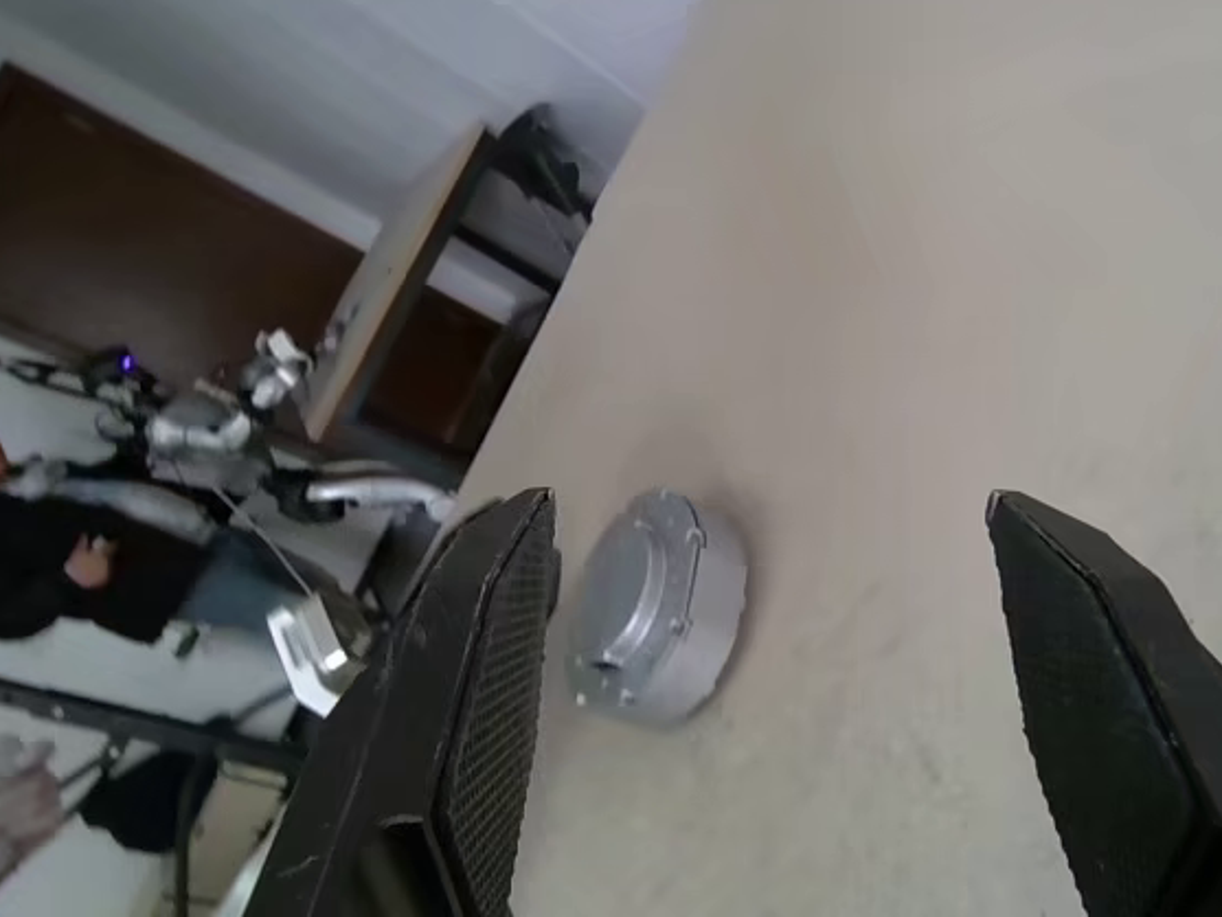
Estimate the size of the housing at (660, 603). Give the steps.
True size ≈ 8.2 cm
Endpoints: (626, 717), (691, 501)
Size in pixels = sqrt((691 - 626)^2 + (717 - 501)^2) = 226 px
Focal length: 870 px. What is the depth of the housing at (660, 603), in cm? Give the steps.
Depth = focal length * true size / size in pixels = 870 * 8.2 / 226 = 31.6 cm
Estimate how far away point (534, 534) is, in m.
0.095
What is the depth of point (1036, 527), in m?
0.095
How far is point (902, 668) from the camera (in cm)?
24.5
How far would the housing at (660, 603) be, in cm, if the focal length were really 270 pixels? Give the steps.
Depth = focal length * true size / size in pixels = 270 * 8.2 / 226 = 9.8 cm
